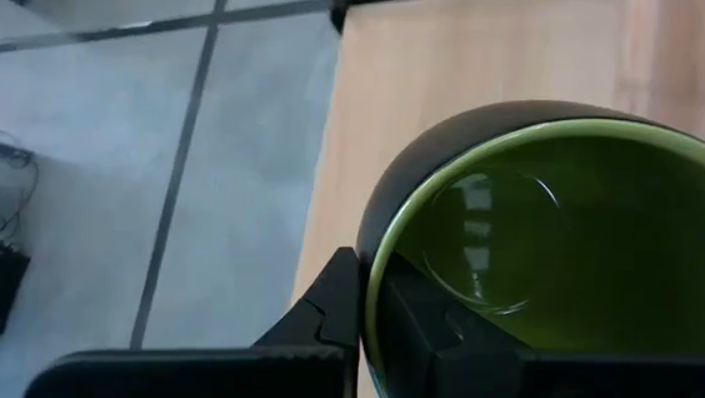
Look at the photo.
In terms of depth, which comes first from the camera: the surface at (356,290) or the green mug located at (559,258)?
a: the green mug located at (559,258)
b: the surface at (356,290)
b
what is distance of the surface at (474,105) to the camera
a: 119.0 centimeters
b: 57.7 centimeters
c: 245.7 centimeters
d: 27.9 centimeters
d
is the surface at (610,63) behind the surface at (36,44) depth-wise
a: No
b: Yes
a
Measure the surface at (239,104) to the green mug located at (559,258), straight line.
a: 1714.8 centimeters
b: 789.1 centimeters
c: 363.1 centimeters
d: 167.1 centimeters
d
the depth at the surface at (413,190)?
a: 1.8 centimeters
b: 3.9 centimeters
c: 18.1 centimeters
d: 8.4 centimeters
d
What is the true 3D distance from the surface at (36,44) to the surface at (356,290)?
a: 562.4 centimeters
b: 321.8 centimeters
b
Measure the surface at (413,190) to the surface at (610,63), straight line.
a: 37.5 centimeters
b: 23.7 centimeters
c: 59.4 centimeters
b
